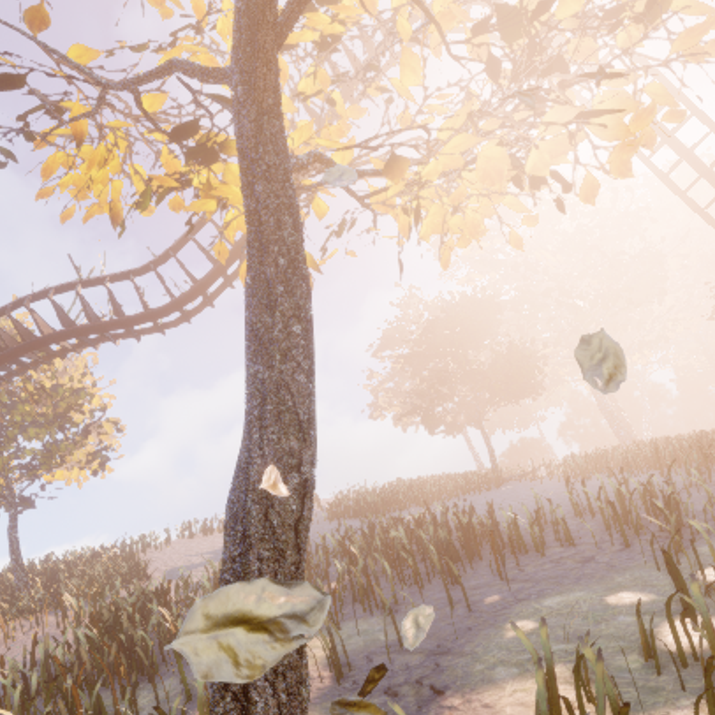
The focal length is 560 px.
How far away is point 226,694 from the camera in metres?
2.86

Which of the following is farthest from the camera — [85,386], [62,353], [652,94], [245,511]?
[85,386]

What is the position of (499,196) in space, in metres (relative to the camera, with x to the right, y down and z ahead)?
(1.91, -2.15, 7.68)

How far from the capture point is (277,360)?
10.9 ft

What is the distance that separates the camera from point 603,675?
153 inches

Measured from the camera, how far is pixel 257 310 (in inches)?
136

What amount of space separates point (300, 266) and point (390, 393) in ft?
151

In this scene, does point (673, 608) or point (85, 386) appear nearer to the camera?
point (673, 608)

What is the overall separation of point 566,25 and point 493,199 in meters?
2.44

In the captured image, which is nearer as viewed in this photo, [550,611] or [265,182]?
[265,182]

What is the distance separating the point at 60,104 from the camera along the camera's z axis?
7.03m

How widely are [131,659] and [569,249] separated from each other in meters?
36.1

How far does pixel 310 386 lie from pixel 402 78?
510 cm

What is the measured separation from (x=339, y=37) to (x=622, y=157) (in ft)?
13.1

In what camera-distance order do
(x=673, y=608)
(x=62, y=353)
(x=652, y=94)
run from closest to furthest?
(x=673, y=608)
(x=652, y=94)
(x=62, y=353)

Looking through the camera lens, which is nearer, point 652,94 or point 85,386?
point 652,94

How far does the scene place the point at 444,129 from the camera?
5574mm

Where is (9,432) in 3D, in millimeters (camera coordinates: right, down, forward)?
(-13625, 2988, 22184)

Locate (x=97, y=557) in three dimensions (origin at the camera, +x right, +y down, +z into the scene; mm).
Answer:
(-12270, 9502, 26356)

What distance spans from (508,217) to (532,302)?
6.17 m

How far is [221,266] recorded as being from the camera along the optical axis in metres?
17.6

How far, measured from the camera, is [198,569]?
2191 centimetres

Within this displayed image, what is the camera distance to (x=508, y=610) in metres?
8.55
